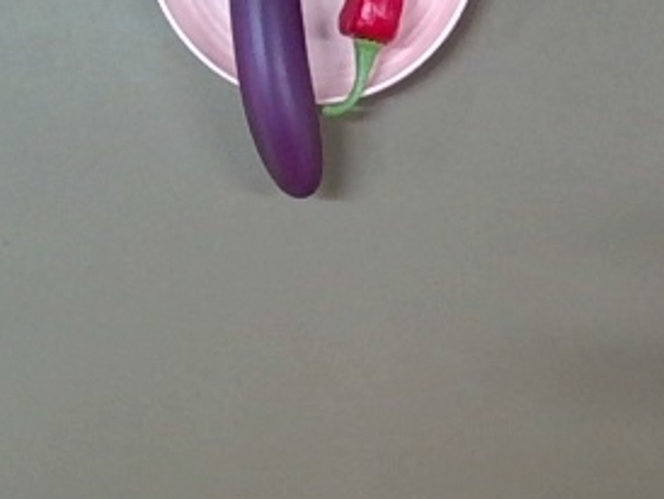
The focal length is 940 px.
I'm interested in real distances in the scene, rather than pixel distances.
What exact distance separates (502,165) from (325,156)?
11.1 cm

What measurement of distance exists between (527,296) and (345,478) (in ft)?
0.56

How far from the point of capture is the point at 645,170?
1.839 feet

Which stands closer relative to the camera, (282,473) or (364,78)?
(364,78)

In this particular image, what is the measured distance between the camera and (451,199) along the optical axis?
58.4 centimetres

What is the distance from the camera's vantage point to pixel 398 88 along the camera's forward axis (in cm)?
57.9

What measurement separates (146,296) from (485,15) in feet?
0.92

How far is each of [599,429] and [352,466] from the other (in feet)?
0.54

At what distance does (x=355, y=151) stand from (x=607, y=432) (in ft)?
0.79

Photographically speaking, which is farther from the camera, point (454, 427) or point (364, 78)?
point (454, 427)

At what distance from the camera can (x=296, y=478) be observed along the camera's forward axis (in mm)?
631

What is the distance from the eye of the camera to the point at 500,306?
58.9 centimetres

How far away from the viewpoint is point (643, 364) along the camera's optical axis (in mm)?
579

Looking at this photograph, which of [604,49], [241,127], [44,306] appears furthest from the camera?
[44,306]

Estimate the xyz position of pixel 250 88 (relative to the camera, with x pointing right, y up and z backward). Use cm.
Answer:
(-4.4, 9.1, -54.0)

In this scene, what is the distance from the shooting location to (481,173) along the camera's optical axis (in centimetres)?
57.9

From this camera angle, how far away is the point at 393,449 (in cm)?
61.6

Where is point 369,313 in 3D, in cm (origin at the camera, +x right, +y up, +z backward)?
(2.6, -4.1, -60.5)

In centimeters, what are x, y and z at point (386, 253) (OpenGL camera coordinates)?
(3.6, -0.2, -59.7)

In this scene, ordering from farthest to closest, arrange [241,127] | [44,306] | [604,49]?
[44,306]
[241,127]
[604,49]

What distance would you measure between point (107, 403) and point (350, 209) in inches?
8.17

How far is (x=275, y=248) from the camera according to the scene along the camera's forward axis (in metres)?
0.61
